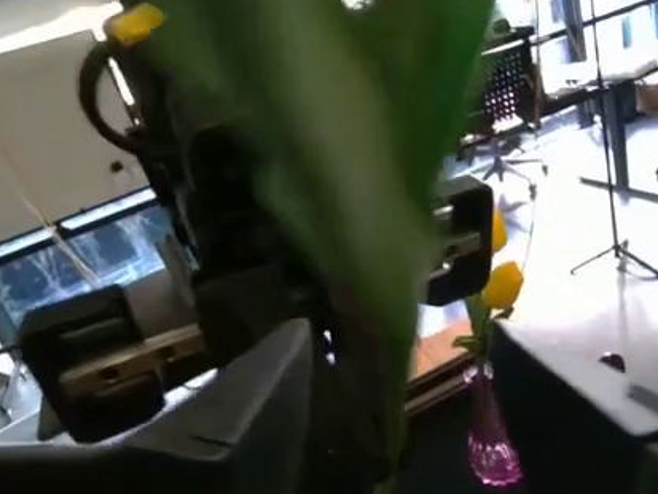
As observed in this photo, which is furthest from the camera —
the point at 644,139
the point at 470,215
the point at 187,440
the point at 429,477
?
the point at 644,139

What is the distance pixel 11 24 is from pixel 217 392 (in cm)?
366.2

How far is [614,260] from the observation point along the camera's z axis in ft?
8.332

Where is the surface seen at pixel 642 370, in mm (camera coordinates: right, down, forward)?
(1162, 458, 1828)

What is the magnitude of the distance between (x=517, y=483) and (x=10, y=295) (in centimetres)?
323.7

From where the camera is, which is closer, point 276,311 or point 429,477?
point 276,311

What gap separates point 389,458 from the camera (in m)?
0.149

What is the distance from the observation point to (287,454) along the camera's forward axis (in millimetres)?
81

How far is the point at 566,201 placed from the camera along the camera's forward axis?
3.353 metres

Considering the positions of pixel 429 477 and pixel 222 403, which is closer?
pixel 222 403

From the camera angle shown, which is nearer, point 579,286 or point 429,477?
point 429,477

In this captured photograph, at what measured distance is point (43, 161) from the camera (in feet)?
9.524

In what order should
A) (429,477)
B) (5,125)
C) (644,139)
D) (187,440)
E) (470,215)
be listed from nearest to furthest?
(187,440) → (470,215) → (429,477) → (5,125) → (644,139)

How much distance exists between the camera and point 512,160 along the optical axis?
12.787ft

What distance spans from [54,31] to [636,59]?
3.197 metres

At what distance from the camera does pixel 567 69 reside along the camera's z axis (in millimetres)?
2853

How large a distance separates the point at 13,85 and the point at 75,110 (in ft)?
0.998

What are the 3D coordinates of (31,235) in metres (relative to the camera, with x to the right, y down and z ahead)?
(-1.670, -0.066, 3.007)

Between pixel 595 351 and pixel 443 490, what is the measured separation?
5.470 ft

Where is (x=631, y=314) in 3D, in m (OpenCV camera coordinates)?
(1.304, 0.292, 2.135)

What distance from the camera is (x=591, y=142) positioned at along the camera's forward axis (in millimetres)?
3861

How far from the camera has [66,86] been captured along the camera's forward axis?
2.878m

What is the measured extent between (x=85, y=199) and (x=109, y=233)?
0.234 metres
